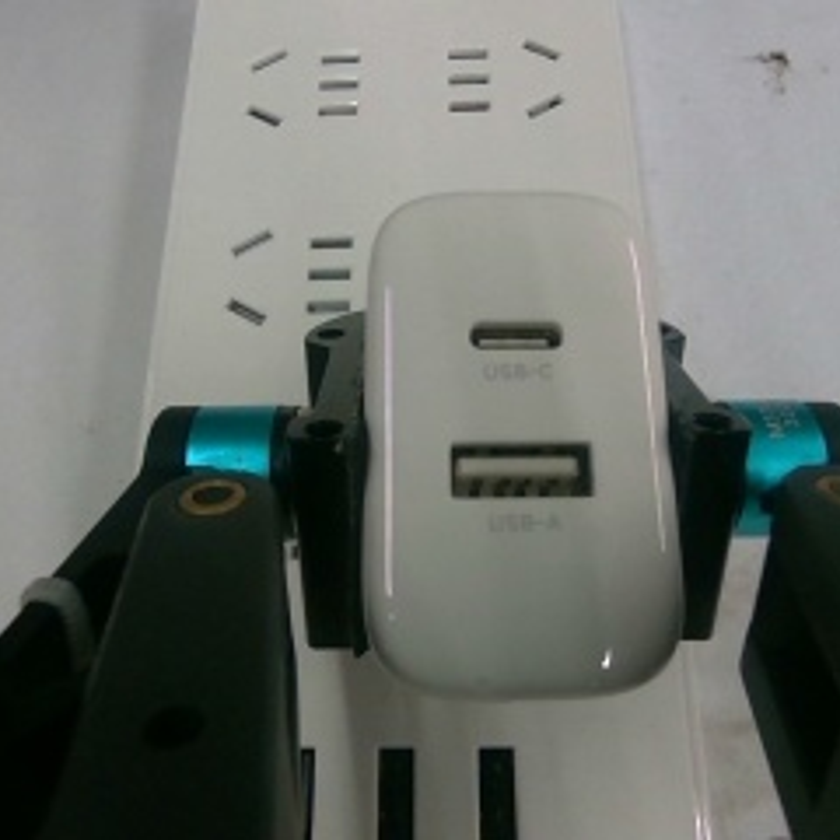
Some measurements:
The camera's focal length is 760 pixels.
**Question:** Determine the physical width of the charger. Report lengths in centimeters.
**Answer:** 3.3cm

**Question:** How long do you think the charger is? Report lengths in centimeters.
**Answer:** 6.1cm

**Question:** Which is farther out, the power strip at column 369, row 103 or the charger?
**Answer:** The power strip

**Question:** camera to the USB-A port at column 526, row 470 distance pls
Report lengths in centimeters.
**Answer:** 8.5cm

